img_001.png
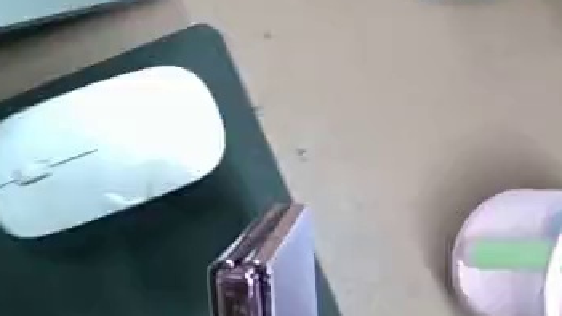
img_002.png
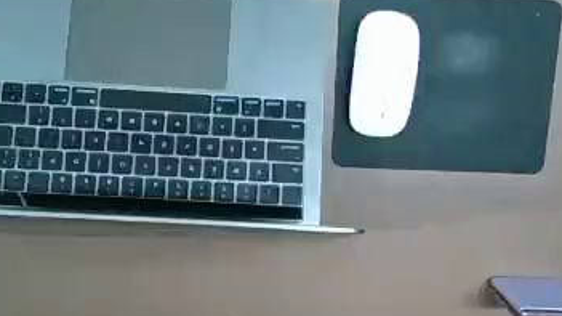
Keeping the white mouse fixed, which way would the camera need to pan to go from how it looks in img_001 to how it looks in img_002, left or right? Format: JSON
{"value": "left"}

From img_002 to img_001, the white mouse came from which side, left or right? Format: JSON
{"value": "right"}

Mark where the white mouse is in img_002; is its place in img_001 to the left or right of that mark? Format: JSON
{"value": "left"}

